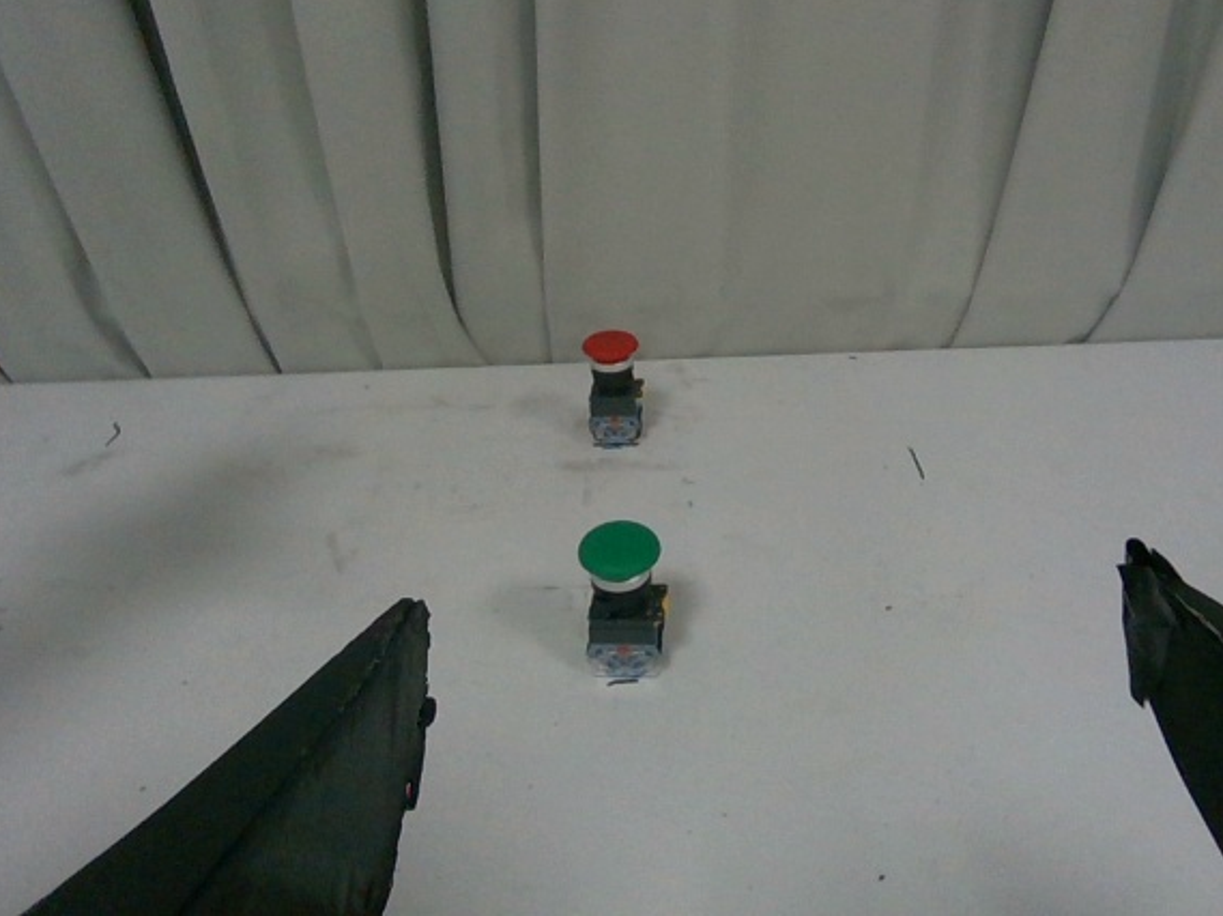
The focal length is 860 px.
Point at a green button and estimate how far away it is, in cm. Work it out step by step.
Pixel: (620, 551)
Edge pixels: (579, 551), (658, 551)
Size in the image = 658 − 579 = 79 px
True size ≈ 3.6 cm
Depth = focal length × true size ÷ size in the image = 860 × 3.6 ÷ 79 = 39.2 cm
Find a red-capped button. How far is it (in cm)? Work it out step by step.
Pixel: (605, 347)
Edge pixels: (583, 347), (637, 347)
Size in the image = 637 − 583 = 54 px
True size ≈ 3.6 cm
Depth = focal length × true size ÷ size in the image = 860 × 3.6 ÷ 54 = 57.3 cm
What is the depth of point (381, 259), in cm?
63.9
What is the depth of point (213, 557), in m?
0.517
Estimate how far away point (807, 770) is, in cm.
37.9
